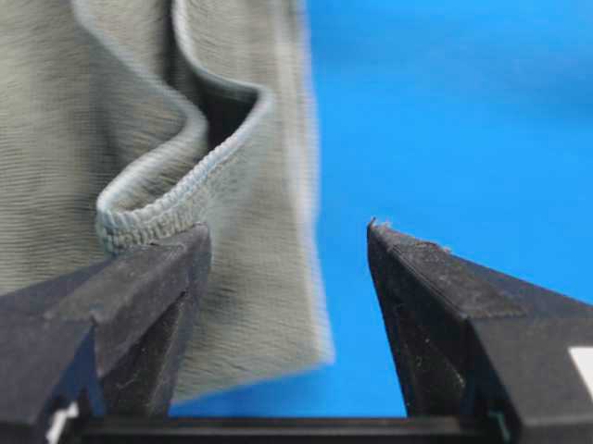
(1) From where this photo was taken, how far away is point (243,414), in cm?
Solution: 20.7 cm
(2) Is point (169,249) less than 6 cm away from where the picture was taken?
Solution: no
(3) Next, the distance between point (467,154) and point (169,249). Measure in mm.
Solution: 167 mm
